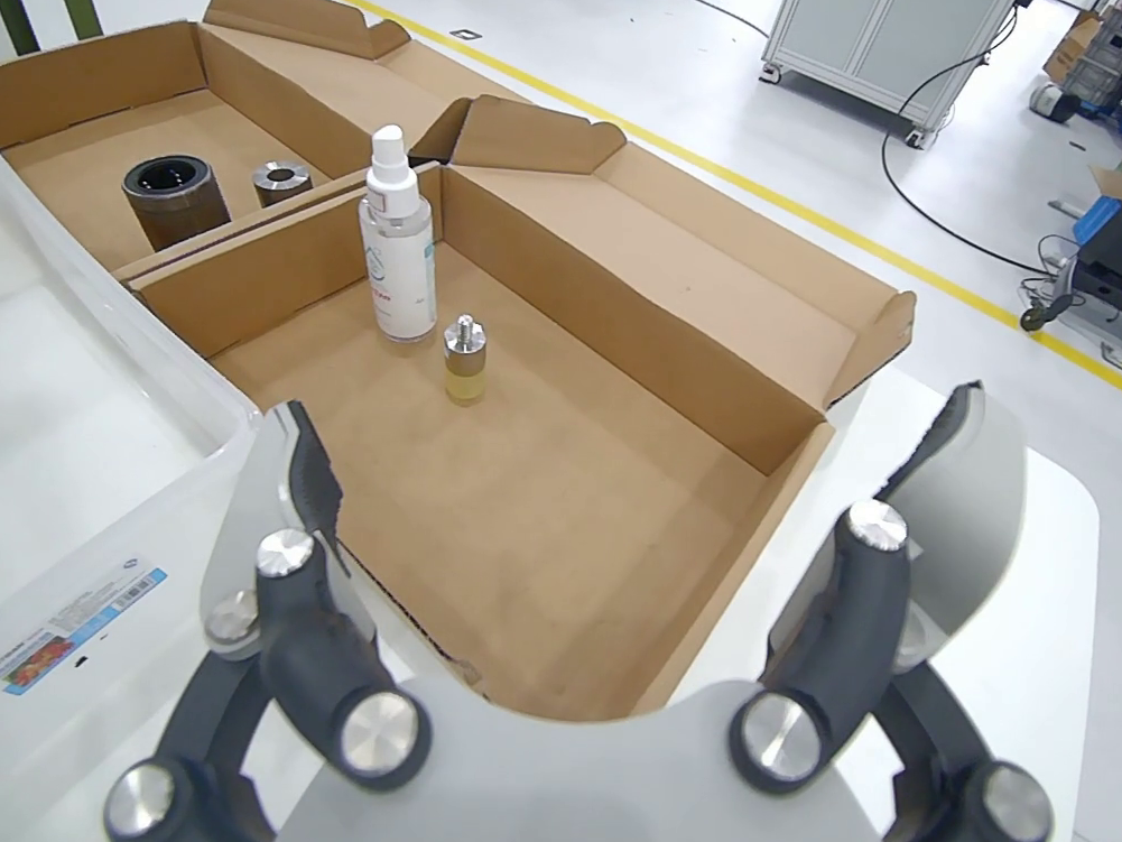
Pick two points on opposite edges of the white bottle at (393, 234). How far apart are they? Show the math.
True span ≈ 3.8 cm
Edges: (364, 237), (432, 230)
Apparent span = √((432 - 364)² + (237 - 230)²) = 68 px
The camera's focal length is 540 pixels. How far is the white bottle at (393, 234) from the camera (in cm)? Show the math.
Distance from the camera = focal length × true span / apparent span = 540 × 3.8 / 68 = 30.2 cm
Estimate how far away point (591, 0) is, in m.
3.081
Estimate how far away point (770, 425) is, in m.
0.333
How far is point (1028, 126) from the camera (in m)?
3.140
